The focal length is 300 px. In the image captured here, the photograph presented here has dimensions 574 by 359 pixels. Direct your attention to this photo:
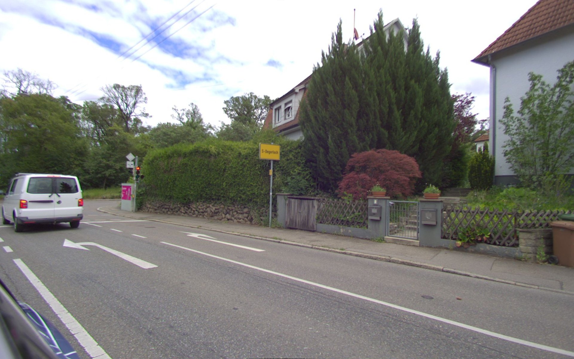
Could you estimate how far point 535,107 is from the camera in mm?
11813

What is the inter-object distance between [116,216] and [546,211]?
2014 centimetres

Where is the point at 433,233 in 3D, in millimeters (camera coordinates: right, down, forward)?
(4016, 1414, 7939)

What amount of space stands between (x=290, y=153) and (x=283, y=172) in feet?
2.65

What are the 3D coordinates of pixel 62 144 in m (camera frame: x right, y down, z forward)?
(-30.87, -4.66, 41.85)

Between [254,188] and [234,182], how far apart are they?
4.46 feet

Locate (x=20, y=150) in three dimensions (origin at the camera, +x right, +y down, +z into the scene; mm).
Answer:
(-36343, -3715, 41353)

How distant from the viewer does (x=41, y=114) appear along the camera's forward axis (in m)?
40.1

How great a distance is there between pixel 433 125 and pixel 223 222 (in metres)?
10.1

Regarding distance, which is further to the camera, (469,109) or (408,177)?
(469,109)

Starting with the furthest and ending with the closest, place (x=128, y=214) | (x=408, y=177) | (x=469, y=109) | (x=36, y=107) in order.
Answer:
(x=36, y=107) → (x=128, y=214) → (x=469, y=109) → (x=408, y=177)

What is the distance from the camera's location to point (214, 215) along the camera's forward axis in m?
14.9

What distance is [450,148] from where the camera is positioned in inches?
512

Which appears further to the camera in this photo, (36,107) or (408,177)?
(36,107)

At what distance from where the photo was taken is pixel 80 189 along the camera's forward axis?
35.9 feet

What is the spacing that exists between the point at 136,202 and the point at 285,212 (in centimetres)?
1370

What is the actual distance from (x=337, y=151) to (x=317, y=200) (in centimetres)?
196

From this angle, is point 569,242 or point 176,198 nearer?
point 569,242

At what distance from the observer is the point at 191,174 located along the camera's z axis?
15.7m

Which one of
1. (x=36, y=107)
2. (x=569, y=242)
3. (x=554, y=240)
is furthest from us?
(x=36, y=107)

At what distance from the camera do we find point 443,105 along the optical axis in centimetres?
1256

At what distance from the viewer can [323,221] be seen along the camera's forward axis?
1042 cm

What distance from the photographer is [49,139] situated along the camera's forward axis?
40.1m
